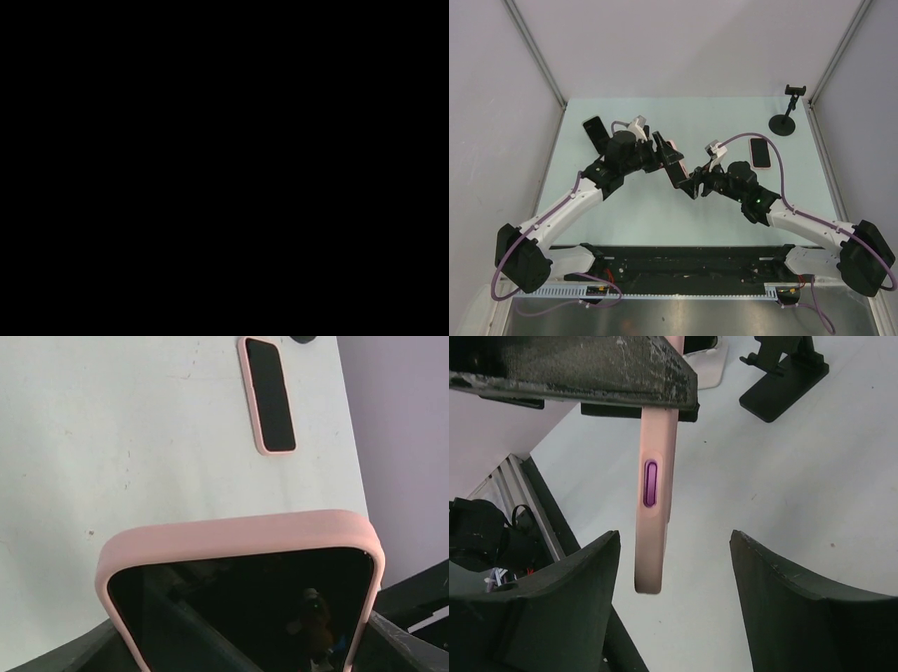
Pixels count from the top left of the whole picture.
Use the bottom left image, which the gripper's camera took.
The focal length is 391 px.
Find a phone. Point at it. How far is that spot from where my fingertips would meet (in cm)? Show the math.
Where the fingertips would meet: pixel (247, 605), depth ≈ 14.9 cm
Phone: pixel (268, 392), depth ≈ 51.3 cm
Ahead = object depth - fingertip depth = 51.3 - 14.9 = 36.4 cm
Right of the fingertips ≈ 2.3 cm
Down from the fingertips ≈ -23.9 cm
Straight-line distance = sqrt(ahead^2 + right^2 + down^2) = sqrt(36.4^2 + 2.3^2 + (-23.9)^2) = 43.6 cm
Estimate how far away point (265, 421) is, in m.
0.506
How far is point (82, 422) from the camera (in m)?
0.339
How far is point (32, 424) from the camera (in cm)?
30.8
